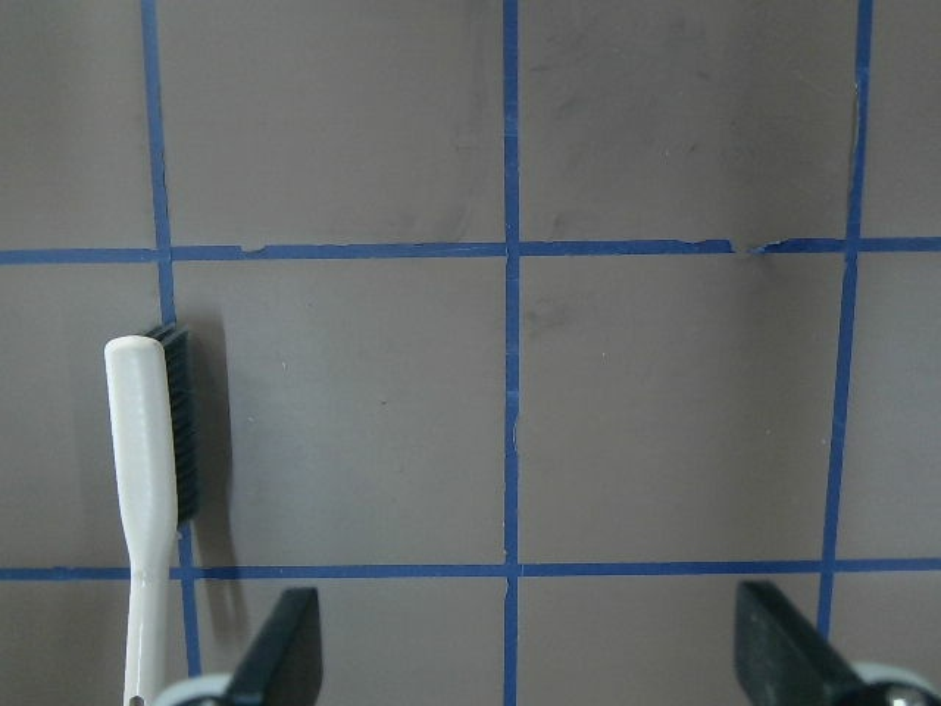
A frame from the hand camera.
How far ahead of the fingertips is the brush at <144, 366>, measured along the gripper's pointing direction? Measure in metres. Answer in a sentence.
Projected onto the approach axis, the distance from the fingertips to the brush at <144, 366> comes to 0.275 metres.
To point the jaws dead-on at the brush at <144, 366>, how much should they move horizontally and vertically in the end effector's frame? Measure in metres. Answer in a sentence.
The lateral and vertical move bringing the gripper in line with the brush at <144, 366> is 0.222 metres to the left and 0.024 metres up.
